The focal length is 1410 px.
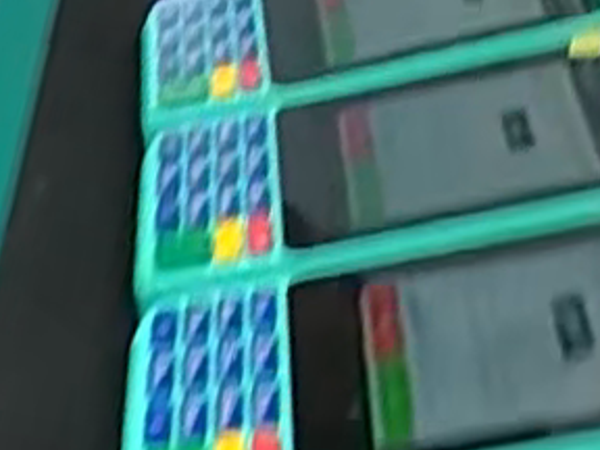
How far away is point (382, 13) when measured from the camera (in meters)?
0.45

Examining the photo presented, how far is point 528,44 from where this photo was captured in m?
0.40

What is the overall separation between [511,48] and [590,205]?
72 millimetres

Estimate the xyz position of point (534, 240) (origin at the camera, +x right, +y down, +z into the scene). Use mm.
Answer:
(56, 4, 335)

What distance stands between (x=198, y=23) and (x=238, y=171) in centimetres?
7.8

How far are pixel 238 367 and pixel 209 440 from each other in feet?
0.08

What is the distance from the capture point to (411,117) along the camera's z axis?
1.302 feet

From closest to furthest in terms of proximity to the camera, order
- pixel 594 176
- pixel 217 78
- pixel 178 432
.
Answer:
pixel 178 432 < pixel 594 176 < pixel 217 78

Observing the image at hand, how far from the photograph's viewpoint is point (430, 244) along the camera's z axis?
0.35m

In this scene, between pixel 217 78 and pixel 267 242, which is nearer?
pixel 267 242

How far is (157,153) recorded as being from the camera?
39.5 centimetres

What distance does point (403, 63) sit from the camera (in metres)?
0.40

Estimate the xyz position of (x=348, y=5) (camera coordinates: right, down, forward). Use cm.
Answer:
(1.6, -7.2, 45.8)

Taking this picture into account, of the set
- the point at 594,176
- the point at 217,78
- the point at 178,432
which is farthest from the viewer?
the point at 217,78

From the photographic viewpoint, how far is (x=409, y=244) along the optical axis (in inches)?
13.77

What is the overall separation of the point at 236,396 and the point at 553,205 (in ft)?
0.30

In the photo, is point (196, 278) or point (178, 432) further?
point (196, 278)

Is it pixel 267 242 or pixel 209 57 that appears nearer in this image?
pixel 267 242

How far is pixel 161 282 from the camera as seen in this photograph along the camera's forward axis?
14.08 inches

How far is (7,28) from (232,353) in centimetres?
23.6

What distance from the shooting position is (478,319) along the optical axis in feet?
1.08

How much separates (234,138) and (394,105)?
0.151 feet

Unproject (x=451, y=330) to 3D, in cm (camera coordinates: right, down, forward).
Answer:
(3.5, 2.5, 32.9)
